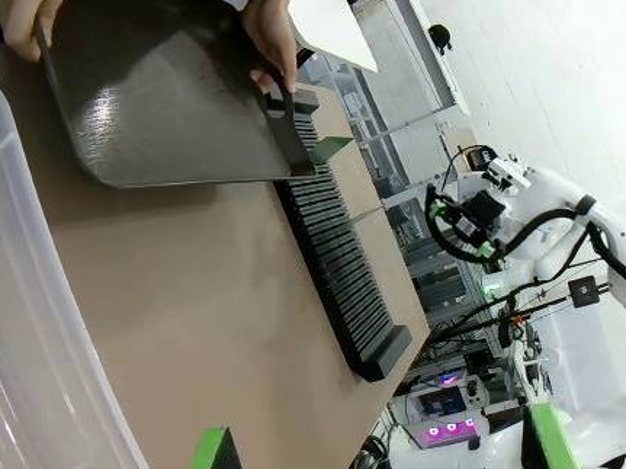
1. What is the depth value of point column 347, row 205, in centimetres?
approx. 97.6 centimetres
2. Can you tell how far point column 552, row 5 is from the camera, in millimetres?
approx. 3112 millimetres
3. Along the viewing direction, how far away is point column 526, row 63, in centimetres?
approx. 326.4 centimetres
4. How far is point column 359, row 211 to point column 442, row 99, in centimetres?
approx. 244.8 centimetres
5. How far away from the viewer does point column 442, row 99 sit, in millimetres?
approx. 3205 millimetres
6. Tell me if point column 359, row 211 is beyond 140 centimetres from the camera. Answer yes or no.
no
